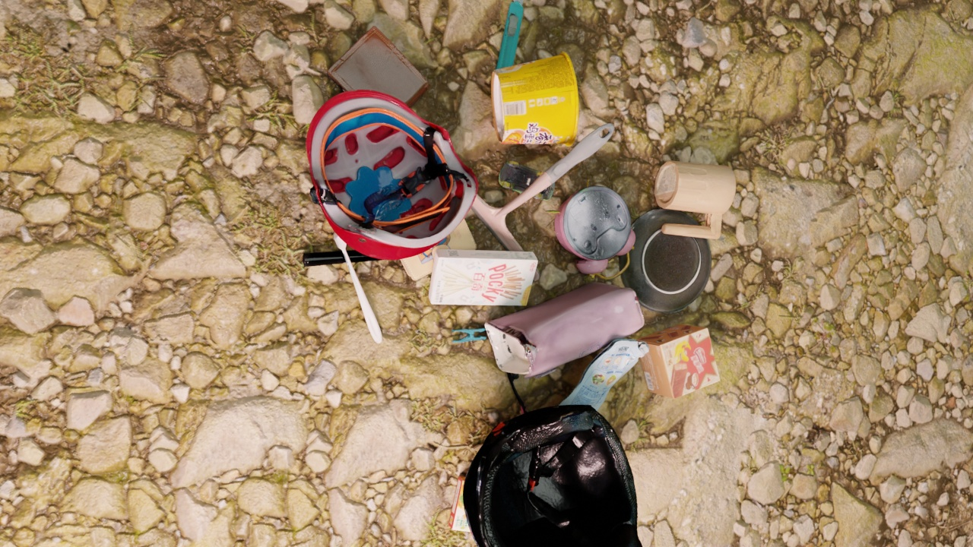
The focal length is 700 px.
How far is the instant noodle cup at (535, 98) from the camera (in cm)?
104.4
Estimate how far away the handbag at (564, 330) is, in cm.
105.2
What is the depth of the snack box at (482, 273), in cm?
105.9
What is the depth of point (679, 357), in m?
1.11
